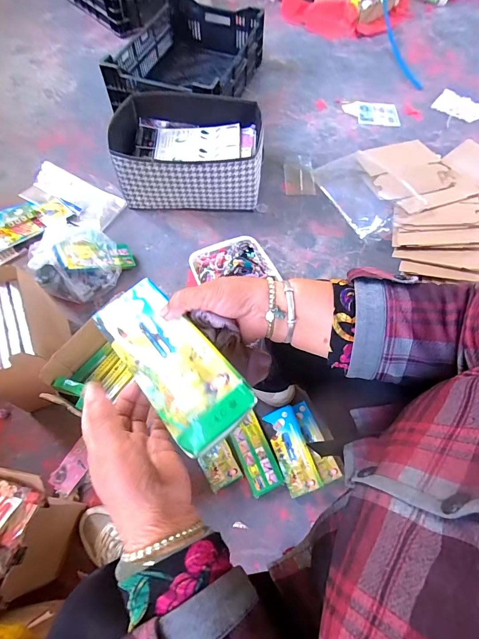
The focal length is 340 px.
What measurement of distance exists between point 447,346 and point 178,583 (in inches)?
11.63

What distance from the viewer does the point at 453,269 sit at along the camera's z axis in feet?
3.038

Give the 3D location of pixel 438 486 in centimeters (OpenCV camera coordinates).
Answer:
(12.3, 10.3, 19.8)

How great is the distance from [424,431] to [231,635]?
0.191 meters

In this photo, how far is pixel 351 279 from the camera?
1.126 feet

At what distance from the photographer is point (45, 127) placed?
1390 millimetres

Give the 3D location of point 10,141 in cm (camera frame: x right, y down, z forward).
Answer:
(-84.0, -65.0, 137.0)

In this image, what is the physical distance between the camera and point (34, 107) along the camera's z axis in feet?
4.846

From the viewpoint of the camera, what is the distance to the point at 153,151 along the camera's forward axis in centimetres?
121.6

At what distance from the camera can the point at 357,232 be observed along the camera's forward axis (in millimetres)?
1111

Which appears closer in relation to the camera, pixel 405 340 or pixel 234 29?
pixel 405 340

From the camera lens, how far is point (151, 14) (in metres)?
1.815

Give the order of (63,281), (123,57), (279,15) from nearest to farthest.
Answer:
1. (63,281)
2. (123,57)
3. (279,15)

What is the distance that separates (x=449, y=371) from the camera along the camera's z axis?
0.319m

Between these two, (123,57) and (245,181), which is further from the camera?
(123,57)

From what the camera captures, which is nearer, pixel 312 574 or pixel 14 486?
pixel 312 574

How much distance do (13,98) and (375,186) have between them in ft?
4.884

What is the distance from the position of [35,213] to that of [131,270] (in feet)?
1.278

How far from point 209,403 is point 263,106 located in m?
1.513

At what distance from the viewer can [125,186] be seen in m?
1.087

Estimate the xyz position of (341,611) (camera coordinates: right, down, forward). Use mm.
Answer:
(64, 183, 201)

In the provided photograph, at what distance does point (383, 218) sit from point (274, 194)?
37.4cm

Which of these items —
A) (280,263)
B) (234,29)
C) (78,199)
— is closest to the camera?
(280,263)
